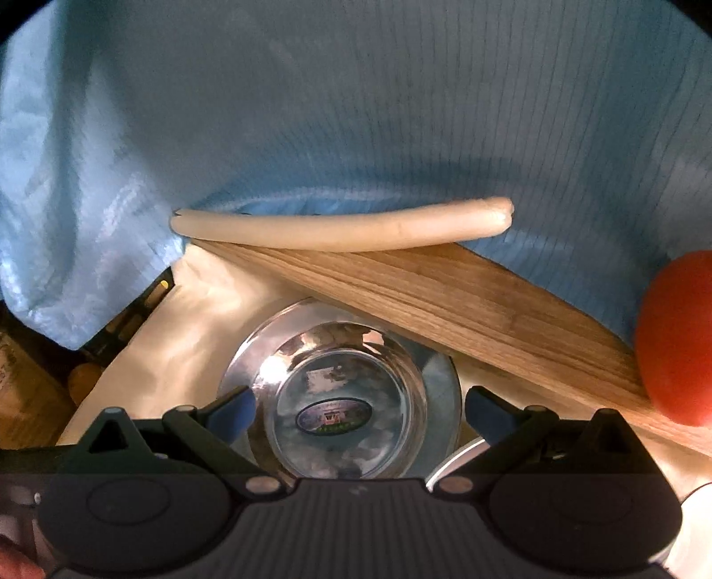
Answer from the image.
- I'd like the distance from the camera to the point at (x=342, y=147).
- approx. 0.169 metres
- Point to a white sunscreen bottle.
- not in this picture
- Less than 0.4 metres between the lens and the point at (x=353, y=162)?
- yes
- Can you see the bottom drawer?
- no
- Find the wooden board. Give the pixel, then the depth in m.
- (x=445, y=294), 0.163 metres
